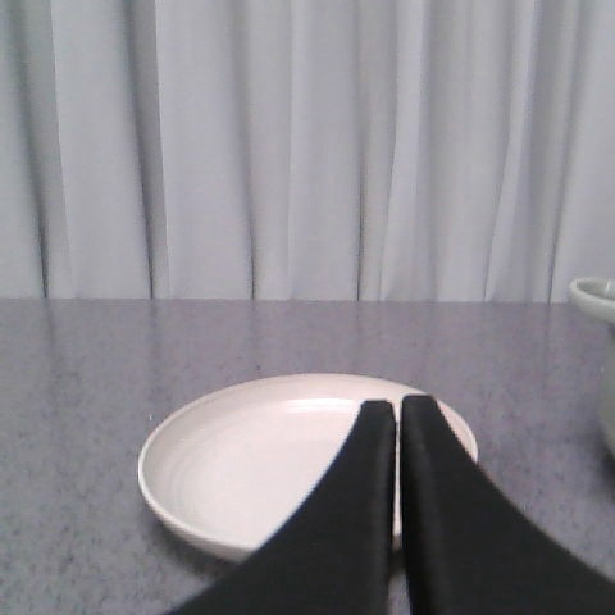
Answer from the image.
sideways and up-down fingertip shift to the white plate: 9.6 cm left, 17.4 cm down
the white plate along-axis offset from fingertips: 21.7 cm
